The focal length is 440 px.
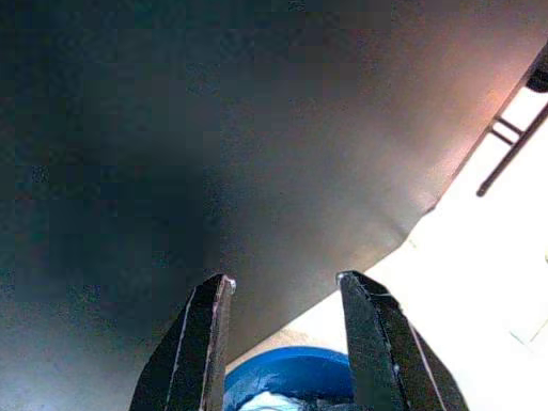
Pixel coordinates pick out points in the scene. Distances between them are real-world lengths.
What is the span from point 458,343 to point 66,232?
2.733ft

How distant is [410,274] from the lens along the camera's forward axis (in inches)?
38.04

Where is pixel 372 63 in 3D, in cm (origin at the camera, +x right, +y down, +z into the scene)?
(7.9, -11.4, 35.5)

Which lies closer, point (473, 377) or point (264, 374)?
point (264, 374)

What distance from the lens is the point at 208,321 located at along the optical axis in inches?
3.43

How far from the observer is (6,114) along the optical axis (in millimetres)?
189

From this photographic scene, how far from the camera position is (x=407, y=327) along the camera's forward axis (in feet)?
0.282

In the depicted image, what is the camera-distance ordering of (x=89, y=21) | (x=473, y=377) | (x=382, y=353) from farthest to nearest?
(x=473, y=377)
(x=89, y=21)
(x=382, y=353)

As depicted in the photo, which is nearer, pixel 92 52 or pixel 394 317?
pixel 394 317

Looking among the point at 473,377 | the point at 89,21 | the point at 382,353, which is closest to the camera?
the point at 382,353

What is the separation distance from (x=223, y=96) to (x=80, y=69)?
0.093 m

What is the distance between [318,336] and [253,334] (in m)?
0.168

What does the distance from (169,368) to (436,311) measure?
936 millimetres

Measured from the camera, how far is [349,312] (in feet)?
0.356

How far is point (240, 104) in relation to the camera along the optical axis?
0.932 ft

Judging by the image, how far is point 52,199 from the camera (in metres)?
0.239

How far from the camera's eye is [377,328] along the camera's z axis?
0.086 m

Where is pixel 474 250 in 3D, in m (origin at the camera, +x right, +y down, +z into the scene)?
(0.473, 0.106, 1.040)

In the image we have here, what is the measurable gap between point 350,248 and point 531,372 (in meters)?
0.480

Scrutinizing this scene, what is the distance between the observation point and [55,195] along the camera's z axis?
0.239 m

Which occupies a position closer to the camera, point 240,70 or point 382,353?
point 382,353

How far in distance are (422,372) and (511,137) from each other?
4.392 feet

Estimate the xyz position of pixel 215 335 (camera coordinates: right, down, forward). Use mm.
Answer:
(-12, 26, 84)
